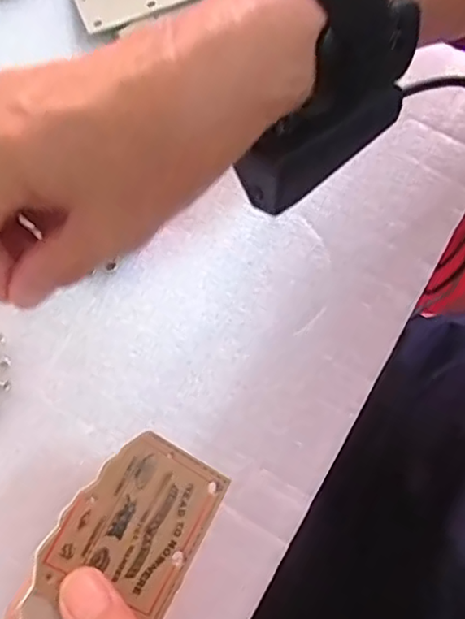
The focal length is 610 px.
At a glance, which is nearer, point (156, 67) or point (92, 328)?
point (156, 67)

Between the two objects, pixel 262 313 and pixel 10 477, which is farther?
pixel 262 313

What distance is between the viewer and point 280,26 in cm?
19.3

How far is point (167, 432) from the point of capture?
0.934 ft

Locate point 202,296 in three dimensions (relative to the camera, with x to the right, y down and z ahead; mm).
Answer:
(-15, -6, 308)

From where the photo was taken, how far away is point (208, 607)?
26.7cm

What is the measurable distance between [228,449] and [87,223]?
0.131 metres

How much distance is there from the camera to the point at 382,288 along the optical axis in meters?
0.318

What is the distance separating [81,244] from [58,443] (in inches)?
4.30

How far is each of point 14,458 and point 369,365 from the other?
177 millimetres

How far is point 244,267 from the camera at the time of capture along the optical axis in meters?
0.314

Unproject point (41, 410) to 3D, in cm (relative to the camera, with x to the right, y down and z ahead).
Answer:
(-9.1, 4.8, 28.3)

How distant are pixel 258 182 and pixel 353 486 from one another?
20.0cm

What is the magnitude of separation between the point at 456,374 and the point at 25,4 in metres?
0.330

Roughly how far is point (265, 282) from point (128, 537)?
0.479 feet

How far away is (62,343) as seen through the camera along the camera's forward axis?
0.294 m

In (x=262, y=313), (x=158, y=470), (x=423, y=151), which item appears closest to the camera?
(x=158, y=470)

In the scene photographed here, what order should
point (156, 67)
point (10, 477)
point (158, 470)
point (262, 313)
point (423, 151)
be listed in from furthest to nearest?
point (423, 151)
point (262, 313)
point (10, 477)
point (158, 470)
point (156, 67)

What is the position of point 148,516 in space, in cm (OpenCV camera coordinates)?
(-3.2, 7.9, 22.5)

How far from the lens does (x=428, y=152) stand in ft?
1.110

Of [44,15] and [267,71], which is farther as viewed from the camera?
[44,15]

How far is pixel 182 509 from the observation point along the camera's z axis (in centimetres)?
23.2

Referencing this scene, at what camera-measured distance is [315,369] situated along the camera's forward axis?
0.991 feet
